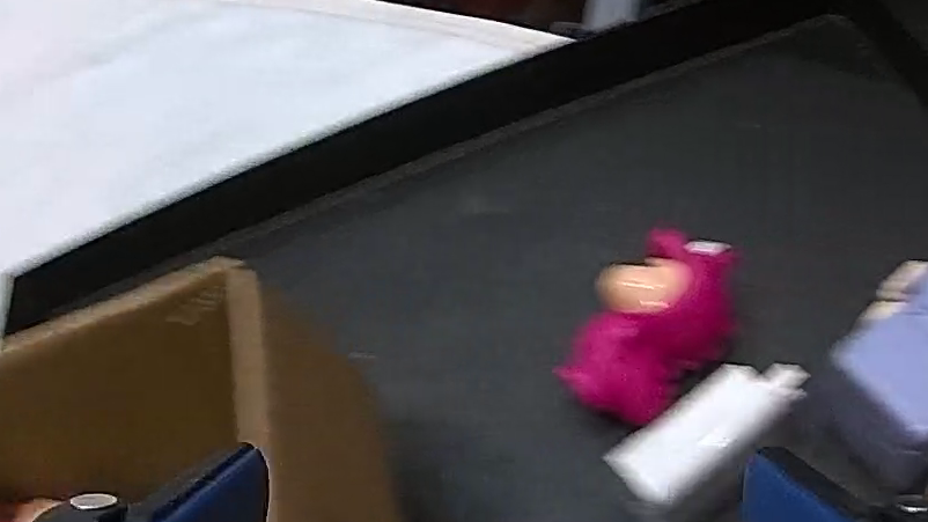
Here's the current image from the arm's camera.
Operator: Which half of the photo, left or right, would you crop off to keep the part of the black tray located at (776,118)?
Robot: left
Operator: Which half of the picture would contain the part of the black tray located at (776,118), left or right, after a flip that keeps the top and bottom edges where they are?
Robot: left
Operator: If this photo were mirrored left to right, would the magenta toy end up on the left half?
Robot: yes
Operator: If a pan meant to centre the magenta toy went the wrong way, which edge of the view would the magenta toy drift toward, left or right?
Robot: right
